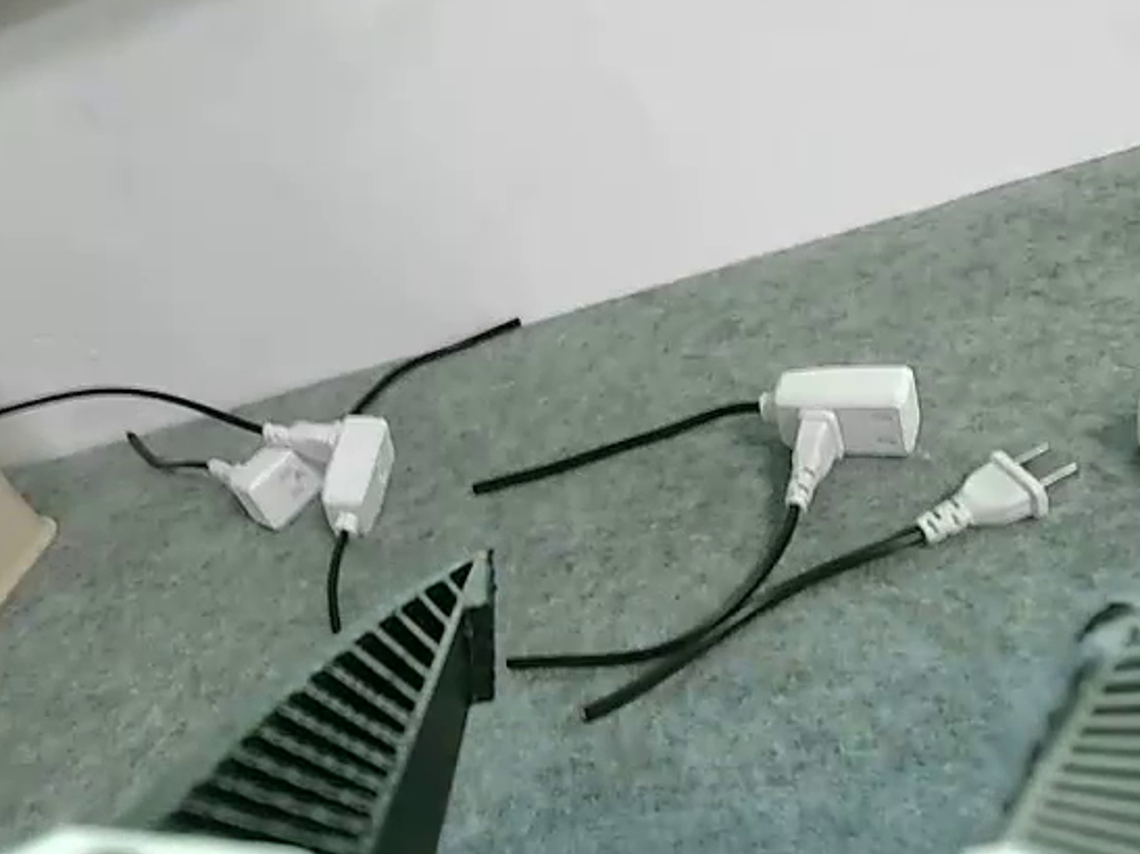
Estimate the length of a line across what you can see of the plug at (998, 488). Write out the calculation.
Real size ≈ 4.7 cm
Endpoints: (940, 503), (1076, 470)
Size in pixels = √((1076 - 940)² + (503 - 470)²) = 140 px
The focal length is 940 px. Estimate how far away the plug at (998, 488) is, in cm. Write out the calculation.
Distance from the camera = focal length × real size / size in pixels = 940 × 4.7 / 140 = 31.6 cm
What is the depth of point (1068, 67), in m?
0.436
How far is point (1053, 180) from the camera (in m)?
0.452
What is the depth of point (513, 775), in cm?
29.5
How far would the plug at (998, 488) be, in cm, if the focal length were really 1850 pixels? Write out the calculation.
Distance from the camera = focal length × real size / size in pixels = 1850 × 4.7 / 140 = 62.1 cm
